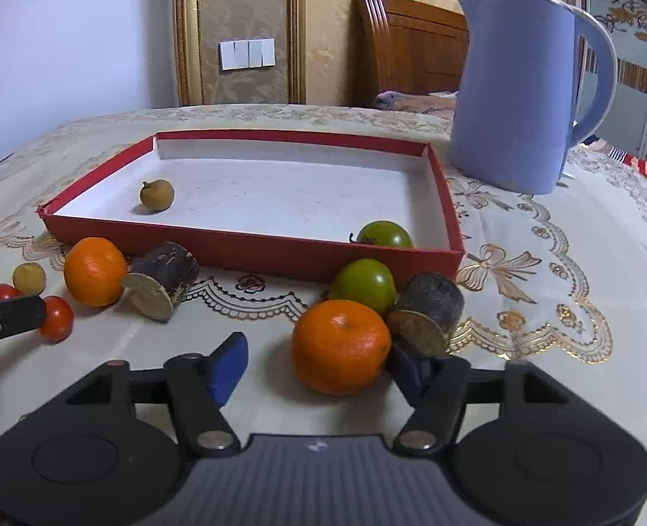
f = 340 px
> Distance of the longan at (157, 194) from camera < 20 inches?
Yep.
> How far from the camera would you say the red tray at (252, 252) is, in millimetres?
199 millimetres.
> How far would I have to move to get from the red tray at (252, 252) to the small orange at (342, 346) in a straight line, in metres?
0.088 metres.
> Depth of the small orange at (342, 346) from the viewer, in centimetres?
13.7 centimetres.
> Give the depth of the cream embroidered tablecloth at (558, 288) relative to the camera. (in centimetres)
20.5 centimetres.
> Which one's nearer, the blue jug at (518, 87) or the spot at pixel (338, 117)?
The blue jug at (518, 87).
